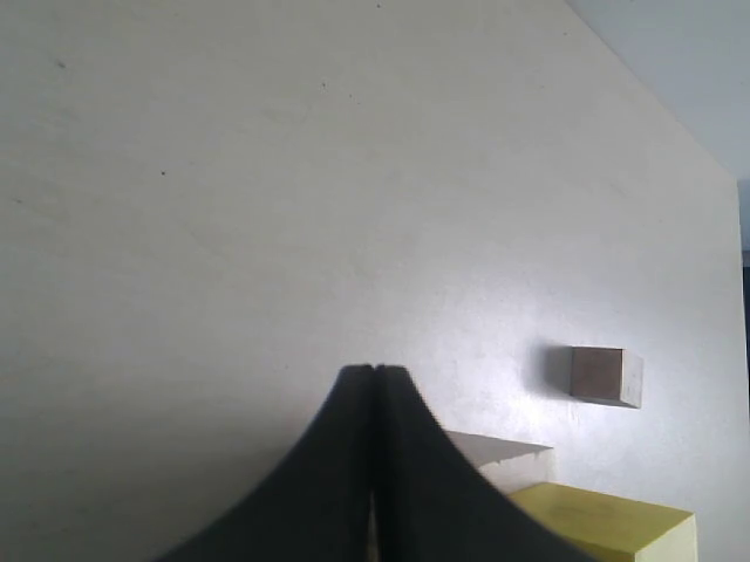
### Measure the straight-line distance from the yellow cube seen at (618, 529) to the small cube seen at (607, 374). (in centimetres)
26.4 cm

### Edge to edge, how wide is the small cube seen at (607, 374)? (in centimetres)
5.3 cm

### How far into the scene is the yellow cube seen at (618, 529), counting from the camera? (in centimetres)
19.3 cm

